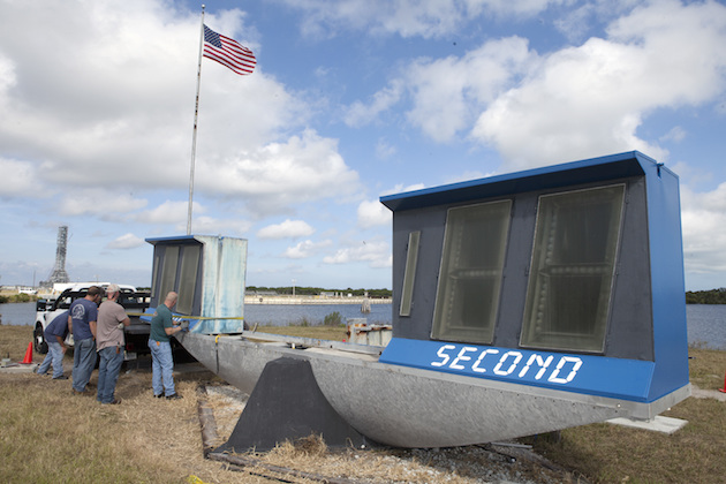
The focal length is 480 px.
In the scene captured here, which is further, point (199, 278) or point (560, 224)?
point (199, 278)

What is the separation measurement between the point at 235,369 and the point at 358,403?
3505 millimetres

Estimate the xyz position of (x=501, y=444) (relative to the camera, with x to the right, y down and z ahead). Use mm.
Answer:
(1971, 2870, 6781)

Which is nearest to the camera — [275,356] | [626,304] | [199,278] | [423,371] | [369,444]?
[626,304]

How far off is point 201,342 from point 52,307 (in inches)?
249

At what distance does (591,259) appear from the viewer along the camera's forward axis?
15.6 ft

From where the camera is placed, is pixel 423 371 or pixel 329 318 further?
pixel 329 318

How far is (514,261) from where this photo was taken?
17.4ft

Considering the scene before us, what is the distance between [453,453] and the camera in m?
6.45

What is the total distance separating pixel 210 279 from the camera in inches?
409

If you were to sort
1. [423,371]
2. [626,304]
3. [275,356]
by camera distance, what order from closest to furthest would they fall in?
[626,304], [423,371], [275,356]

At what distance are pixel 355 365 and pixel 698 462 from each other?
4.75 m

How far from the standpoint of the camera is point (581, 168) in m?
4.66

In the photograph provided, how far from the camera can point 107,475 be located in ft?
16.0

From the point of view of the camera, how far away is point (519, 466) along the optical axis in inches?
237

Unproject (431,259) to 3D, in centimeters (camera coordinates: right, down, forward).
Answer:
(88, 23, 615)

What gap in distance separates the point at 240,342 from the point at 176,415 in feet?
5.07

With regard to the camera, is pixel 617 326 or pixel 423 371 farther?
pixel 423 371

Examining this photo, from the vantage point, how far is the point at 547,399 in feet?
14.4

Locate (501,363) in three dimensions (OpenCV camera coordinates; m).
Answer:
(1.46, 1.28, 5.02)

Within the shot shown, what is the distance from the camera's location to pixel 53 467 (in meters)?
4.93

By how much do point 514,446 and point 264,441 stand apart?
3.45 meters

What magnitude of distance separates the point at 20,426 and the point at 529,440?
6.97m
